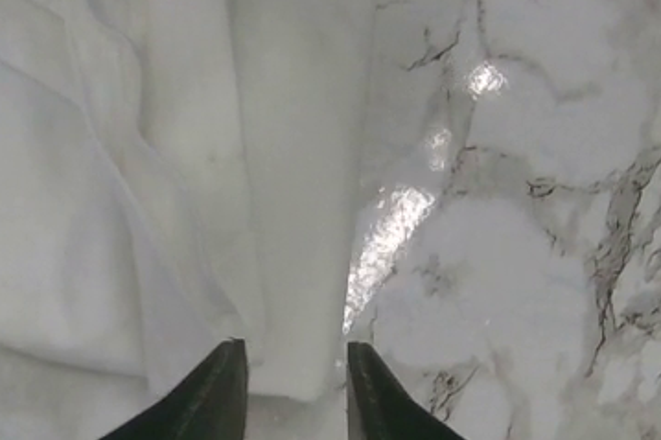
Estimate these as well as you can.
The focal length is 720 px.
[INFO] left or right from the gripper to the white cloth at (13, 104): left
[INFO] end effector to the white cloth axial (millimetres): 111
